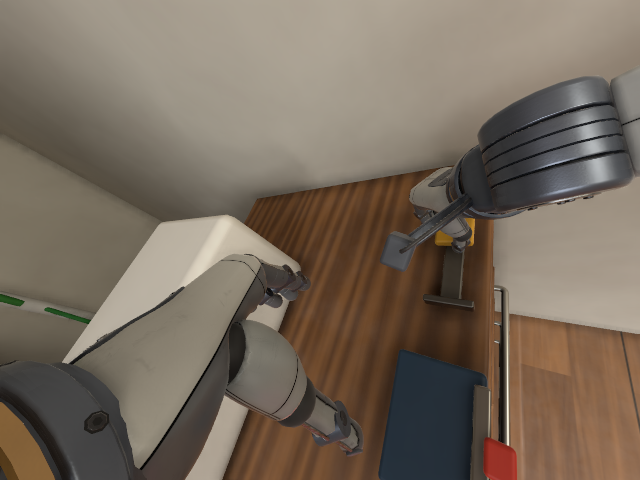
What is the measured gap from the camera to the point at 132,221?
1.457 meters

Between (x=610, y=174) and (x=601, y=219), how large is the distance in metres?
0.532

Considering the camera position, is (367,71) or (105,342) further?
(367,71)

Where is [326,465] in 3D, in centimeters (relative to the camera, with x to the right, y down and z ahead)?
(0.9, 30.6, 30.6)

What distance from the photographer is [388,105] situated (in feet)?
1.246

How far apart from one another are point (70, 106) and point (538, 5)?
109.7cm

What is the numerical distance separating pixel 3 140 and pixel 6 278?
0.658 m

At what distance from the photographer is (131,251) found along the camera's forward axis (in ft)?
4.772

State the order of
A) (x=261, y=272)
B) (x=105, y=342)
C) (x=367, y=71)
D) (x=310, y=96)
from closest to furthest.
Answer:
(x=105, y=342) < (x=261, y=272) < (x=367, y=71) < (x=310, y=96)

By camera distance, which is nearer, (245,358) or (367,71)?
(245,358)

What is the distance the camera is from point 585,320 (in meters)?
0.844

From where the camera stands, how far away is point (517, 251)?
613 millimetres

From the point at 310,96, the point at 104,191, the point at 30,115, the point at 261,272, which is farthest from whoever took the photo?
the point at 104,191

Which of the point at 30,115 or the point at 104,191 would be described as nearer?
the point at 30,115

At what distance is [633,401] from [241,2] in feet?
4.904

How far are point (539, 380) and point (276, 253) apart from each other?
1152mm

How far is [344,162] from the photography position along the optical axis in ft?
1.730

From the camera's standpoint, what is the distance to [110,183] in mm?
1211

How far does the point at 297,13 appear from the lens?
310 mm

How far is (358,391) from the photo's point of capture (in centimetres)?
33.1

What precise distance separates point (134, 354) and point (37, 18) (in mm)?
798

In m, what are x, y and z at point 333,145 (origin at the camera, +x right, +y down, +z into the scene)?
(0.029, -0.206, 0.493)

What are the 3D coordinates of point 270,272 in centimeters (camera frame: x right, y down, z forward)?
(-3.3, 2.2, 15.2)
